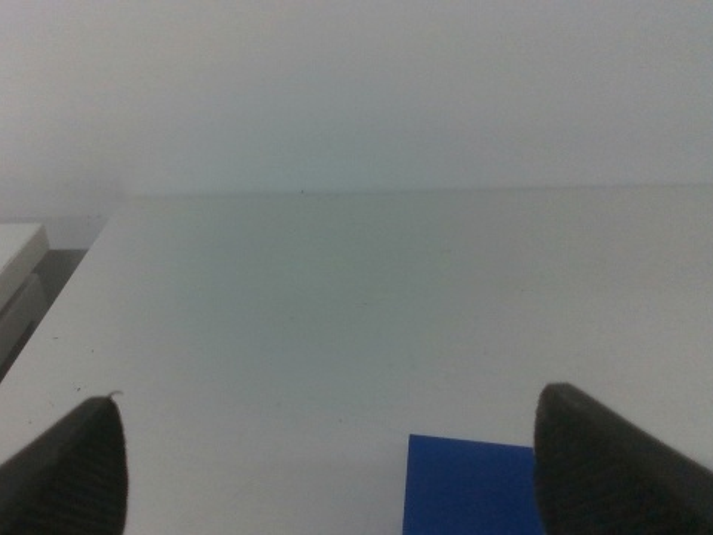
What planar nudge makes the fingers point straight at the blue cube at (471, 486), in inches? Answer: right 2.4 inches; down 4.1 inches
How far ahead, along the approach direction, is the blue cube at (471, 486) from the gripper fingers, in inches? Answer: 4.6 inches
